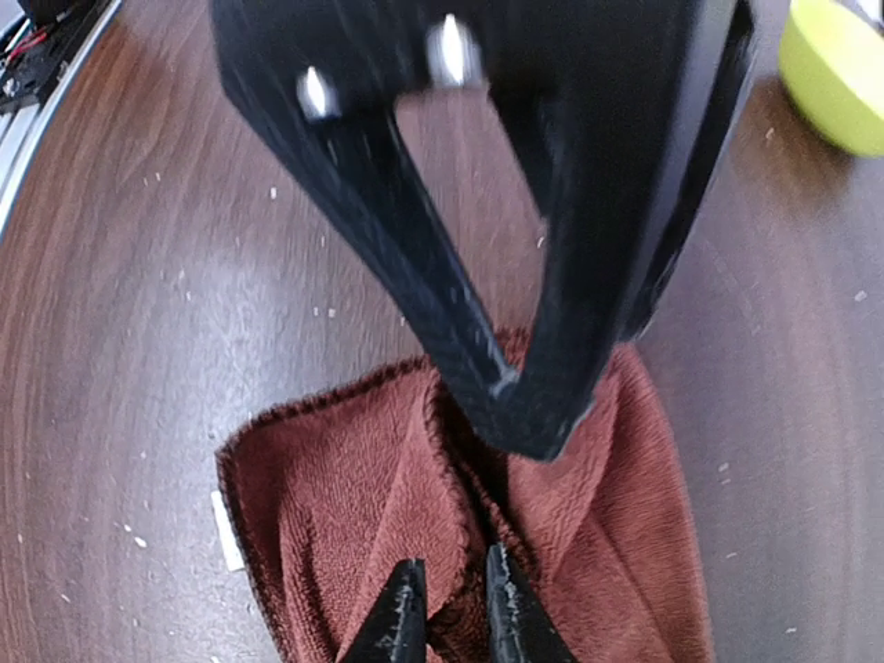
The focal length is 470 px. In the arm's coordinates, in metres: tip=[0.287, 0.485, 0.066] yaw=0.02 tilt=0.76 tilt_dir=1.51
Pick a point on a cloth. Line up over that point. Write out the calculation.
Cloth: at (354, 479)
Going straight down, the gripper lands at: (456, 579)
Error right in the picture ~ -0.029 m
Error up in the picture ~ 0.024 m
Picture right, in the arm's axes = (cos(yaw), sin(yaw)) = (cos(0.02), sin(0.02)) = (1.000, 0.020)
Picture up, in the arm's axes = (-sin(yaw), cos(yaw)) = (-0.020, 1.000)
Move = error right * picture right + error up * picture up = -0.029 * (1.000, 0.020) + 0.024 * (-0.020, 1.000) = (-0.029, 0.023) m
Target = tip + move = (0.287, 0.485) + (-0.029, 0.023) = (0.258, 0.508) m
Length of the move = sqrt((-0.029)**2 + 0.023**2) = 0.037 m
Lined up already (within 0.02 m)? 0.037 >= 0.02, so no
